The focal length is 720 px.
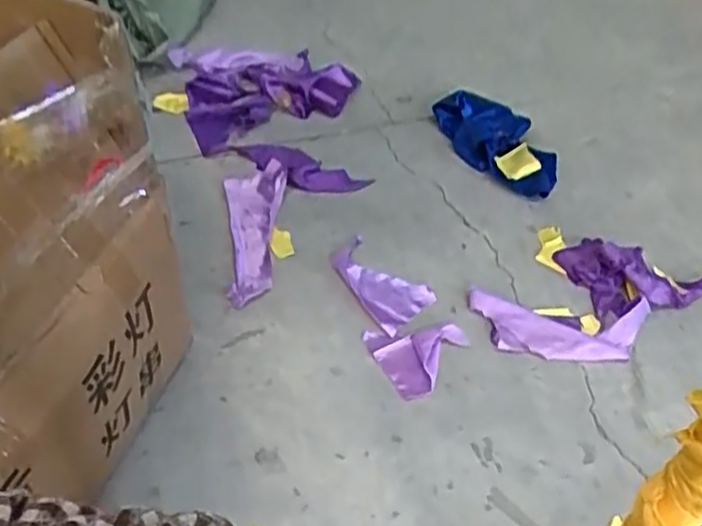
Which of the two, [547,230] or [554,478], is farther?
[547,230]

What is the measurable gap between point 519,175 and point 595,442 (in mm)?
555

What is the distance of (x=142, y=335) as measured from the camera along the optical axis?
903 mm

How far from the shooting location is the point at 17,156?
0.750 meters

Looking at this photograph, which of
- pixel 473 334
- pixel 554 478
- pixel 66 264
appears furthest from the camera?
pixel 473 334

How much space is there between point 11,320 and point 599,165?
1.096 metres

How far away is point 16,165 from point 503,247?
2.777 ft

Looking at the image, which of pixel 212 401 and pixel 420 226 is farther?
pixel 420 226

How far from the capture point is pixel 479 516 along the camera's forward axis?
971 millimetres

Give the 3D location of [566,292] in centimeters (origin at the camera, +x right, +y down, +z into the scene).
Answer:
(37.3, 5.1, 124.8)

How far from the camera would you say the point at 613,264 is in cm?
124.0

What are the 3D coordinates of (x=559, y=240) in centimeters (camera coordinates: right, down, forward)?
(38.3, -4.1, 132.3)

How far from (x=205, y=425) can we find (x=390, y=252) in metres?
0.438

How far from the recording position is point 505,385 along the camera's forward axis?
43.64 inches

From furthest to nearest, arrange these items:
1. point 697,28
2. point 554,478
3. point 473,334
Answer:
point 697,28 > point 473,334 > point 554,478

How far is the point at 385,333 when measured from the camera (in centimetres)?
115.4

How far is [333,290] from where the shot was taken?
122.9 cm

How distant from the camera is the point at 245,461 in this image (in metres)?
1.011

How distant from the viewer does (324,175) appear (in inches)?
54.62

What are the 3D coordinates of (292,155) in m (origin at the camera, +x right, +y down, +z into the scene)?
(-0.113, -0.208, 1.392)

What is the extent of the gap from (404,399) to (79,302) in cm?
50.4

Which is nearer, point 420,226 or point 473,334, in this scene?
point 473,334

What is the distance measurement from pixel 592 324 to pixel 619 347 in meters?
0.056
